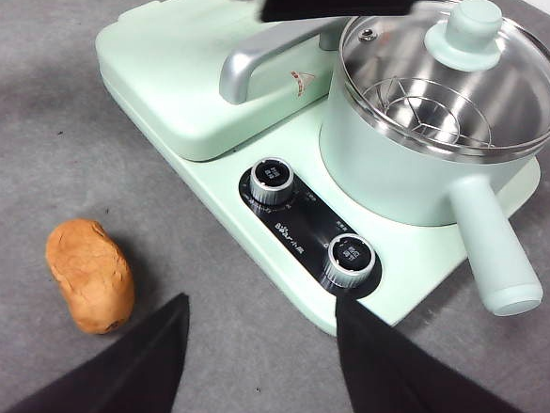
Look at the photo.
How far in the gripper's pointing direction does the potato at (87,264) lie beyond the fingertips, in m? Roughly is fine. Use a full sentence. The approach depth from the fingertips to the potato at (87,264) is about 0.17 m.
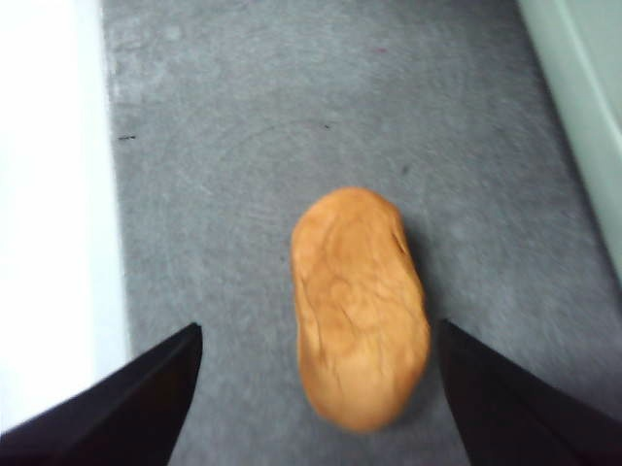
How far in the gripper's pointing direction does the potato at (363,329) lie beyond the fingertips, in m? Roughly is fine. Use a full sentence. The approach depth from the fingertips to the potato at (363,329) is about 0.03 m.
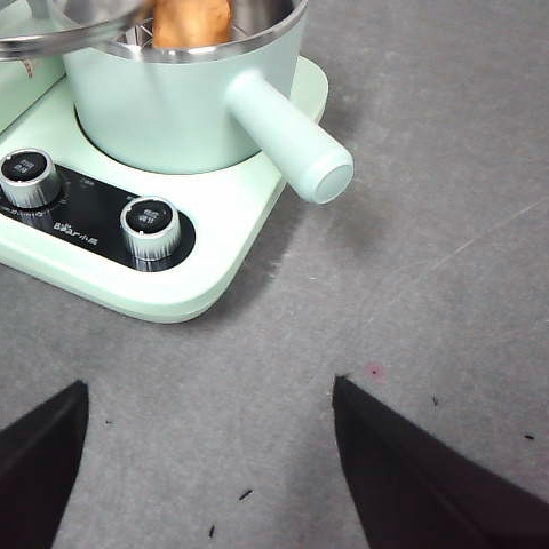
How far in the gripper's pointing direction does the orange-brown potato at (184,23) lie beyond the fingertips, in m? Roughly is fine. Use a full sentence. The approach depth from the fingertips to the orange-brown potato at (184,23) is about 0.23 m.
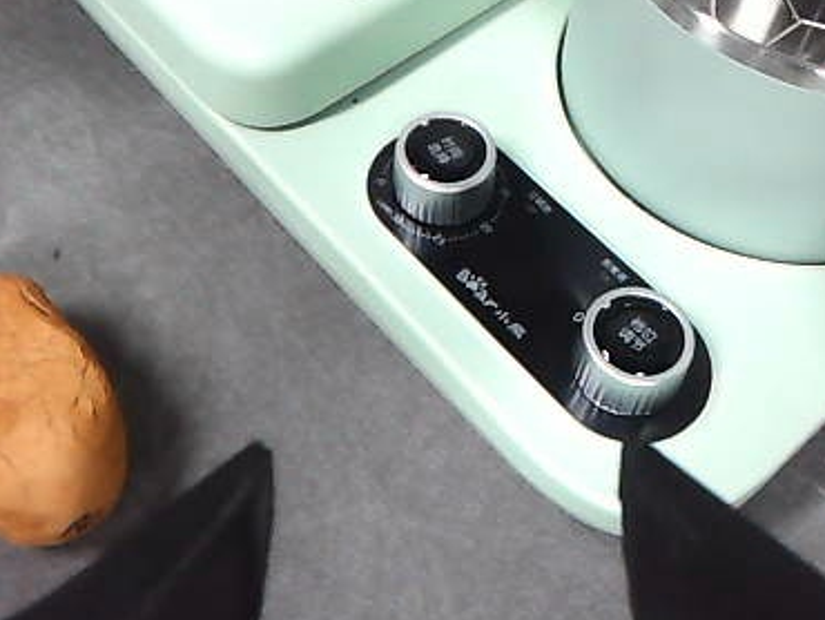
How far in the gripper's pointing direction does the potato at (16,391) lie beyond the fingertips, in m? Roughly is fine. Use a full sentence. The approach depth from the fingertips to the potato at (16,391) is about 0.16 m.
